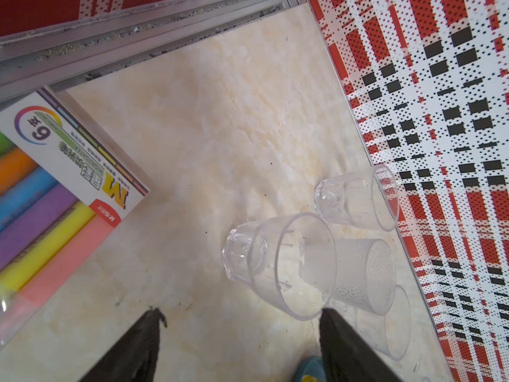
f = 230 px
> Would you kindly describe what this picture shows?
Several clear plastic cups lie on a pale marbled surface between a pack of colourful pens and a red, black and white perforated material, with dark gripper fingers at the bottom edge.
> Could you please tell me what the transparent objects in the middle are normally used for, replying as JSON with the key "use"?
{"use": "holding drinks"}
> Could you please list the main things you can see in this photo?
Clear plastic cups, a pack of coloured pens, a checked perforated mat, gripper fingers
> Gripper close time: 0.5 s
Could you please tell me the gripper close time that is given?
0.5 s
> what in-plane offset gets the end effector aligned with the highlighter pack at (21, 207) in the wrist cam view
About 14 centimetres left and 1 centimetre up.
> What's the depth to the highlighter pack at (21, 207)?
15 centimetres.
